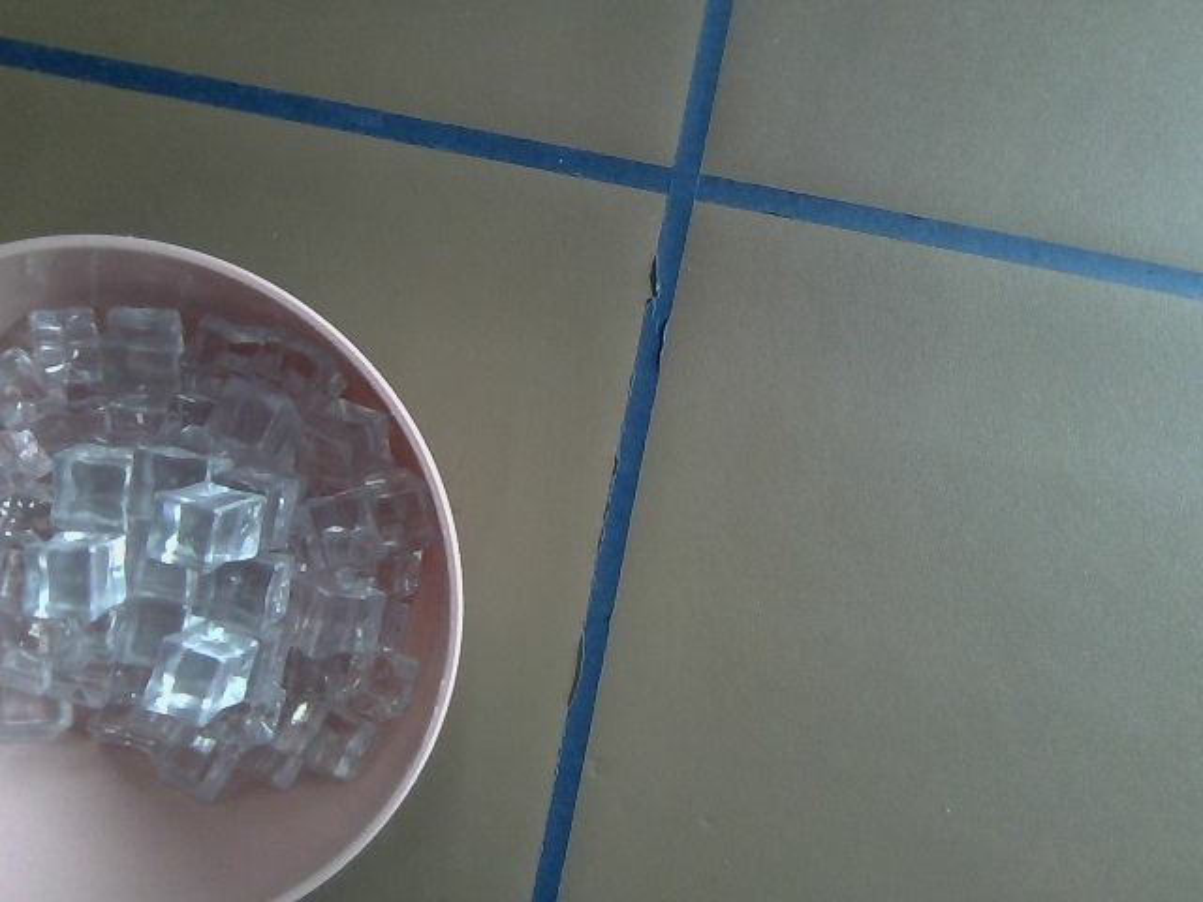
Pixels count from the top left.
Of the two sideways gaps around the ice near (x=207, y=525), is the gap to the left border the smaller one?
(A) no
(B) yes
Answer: (B)
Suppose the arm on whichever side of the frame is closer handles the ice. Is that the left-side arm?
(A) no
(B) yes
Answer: (B)
